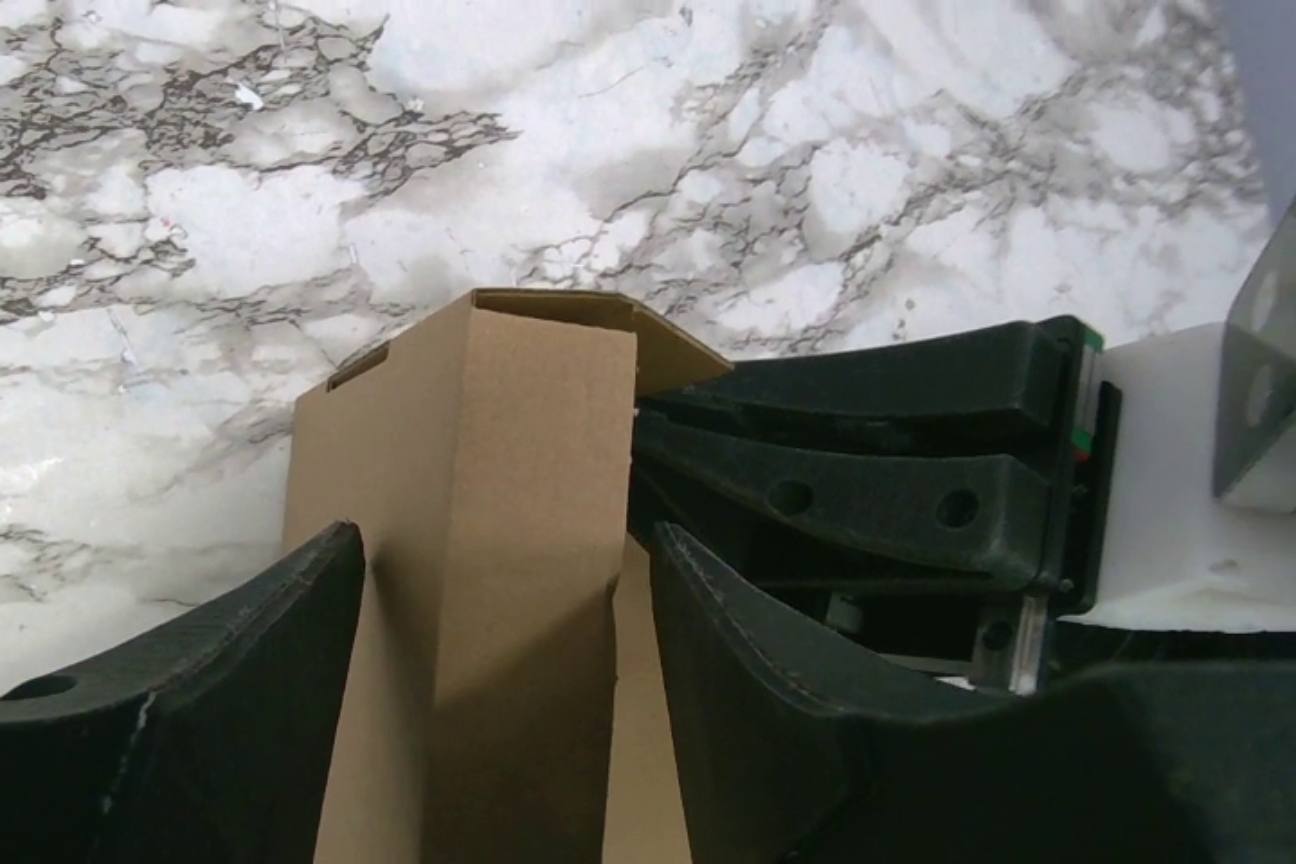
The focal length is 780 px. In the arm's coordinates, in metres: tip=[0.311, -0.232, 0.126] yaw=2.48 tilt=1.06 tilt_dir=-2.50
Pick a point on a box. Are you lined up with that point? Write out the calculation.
Box: pixel (463, 432)
Going straight down, the gripper lands at: (503, 539)
Error right in the image ≈ -0.016 m
Error up in the image ≈ 0.016 m
Image right, in the arm's axes = (cos(yaw), sin(yaw)) = (cos(2.48), sin(2.48)) = (-0.789, 0.614)
Image up, in the arm's axes = (-sin(yaw), cos(yaw)) = (-0.614, -0.789)
Move = error right × image right + error up × image up = -0.016 × (-0.789, 0.614) + 0.016 × (-0.614, -0.789) = (0.003, -0.022) m
Goal = tip + move = (0.311, -0.232) + (0.003, -0.022) = (0.314, -0.254) m
Length of the move = √(0.003² + (-0.022)²) = 0.022 m
Lined up (within 0.02 m)? 0.022 ≥ 0.02, so no
